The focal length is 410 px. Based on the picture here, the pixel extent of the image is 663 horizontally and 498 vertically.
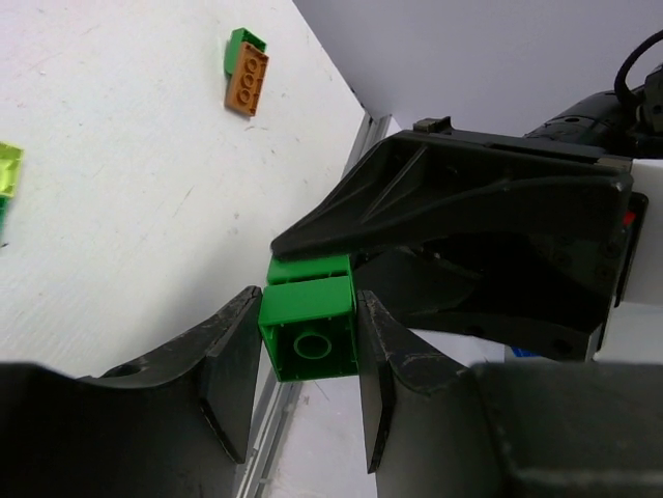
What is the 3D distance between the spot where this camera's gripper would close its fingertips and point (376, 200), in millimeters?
47

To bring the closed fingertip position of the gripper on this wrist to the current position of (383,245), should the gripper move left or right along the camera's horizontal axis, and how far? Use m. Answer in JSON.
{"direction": "right", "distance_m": 0.028}

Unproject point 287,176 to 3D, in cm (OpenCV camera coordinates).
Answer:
(-4.1, -8.5, 45.7)

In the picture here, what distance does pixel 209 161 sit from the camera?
37.5cm

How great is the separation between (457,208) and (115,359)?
0.819ft

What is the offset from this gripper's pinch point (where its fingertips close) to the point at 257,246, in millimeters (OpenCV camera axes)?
(-60, -23, 252)

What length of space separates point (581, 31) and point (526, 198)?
0.562m

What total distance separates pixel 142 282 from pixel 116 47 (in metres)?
0.190

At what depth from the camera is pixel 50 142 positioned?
0.271 m

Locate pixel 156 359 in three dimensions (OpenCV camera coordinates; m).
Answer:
(-0.034, 0.022, 0.082)

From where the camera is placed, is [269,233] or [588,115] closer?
[588,115]

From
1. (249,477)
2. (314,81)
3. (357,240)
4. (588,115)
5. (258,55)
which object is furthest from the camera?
(314,81)

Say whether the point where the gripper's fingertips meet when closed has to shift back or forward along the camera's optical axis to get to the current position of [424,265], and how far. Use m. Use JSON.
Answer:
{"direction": "forward", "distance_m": 0.049}

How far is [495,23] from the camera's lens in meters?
0.555

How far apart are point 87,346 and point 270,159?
258mm

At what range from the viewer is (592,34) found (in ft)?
1.760

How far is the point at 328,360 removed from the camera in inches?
5.87

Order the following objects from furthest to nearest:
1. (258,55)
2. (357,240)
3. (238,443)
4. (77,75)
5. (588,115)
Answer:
(258,55) → (77,75) → (588,115) → (357,240) → (238,443)

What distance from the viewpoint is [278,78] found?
0.477m

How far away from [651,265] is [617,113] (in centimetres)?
9.4

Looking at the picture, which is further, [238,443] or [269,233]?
[269,233]

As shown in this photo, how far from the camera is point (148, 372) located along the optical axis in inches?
2.84

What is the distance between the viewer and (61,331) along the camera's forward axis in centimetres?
25.5

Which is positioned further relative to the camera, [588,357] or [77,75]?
[77,75]

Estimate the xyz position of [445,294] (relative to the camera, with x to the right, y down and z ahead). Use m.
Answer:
(0.054, 0.018, 0.179)

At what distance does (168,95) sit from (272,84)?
0.150 m

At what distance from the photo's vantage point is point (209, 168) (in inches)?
14.69
